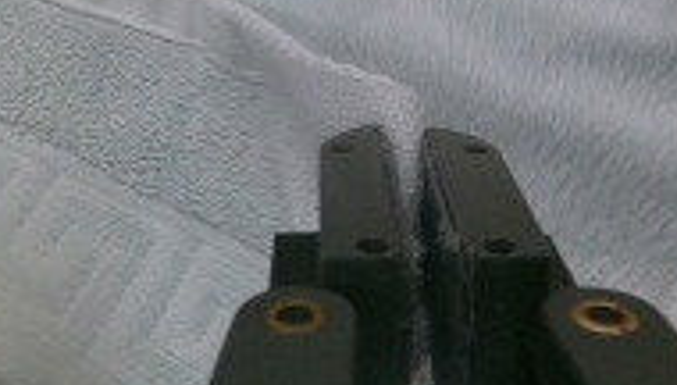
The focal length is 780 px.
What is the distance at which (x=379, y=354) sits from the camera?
0.254ft

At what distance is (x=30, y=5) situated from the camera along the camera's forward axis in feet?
0.73

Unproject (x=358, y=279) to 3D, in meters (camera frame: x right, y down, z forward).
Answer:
(0.002, 0.009, 0.078)

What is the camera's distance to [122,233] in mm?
191

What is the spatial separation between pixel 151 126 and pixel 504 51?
94 millimetres

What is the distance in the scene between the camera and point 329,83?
6.27 inches

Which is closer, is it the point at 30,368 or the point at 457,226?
the point at 457,226

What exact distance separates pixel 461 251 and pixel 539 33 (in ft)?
0.45

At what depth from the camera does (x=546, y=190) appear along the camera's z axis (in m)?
0.18

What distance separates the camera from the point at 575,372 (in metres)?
0.06

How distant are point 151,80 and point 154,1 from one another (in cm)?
2.2

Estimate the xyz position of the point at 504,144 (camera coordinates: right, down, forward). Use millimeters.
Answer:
(40, -12, 189)

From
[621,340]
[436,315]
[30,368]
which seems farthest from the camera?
[30,368]

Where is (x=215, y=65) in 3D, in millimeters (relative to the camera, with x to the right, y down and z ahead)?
(-31, -32, 192)

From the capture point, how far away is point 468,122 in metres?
0.19

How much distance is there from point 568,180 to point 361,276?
114 millimetres

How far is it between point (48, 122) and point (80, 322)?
0.06 metres

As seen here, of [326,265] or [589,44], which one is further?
[589,44]

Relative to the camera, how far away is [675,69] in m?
0.19

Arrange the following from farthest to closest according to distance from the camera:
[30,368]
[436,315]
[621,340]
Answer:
[30,368] → [436,315] → [621,340]

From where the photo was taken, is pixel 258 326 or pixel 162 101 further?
pixel 162 101

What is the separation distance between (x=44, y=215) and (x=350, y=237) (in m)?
0.14

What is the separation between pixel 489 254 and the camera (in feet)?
0.25
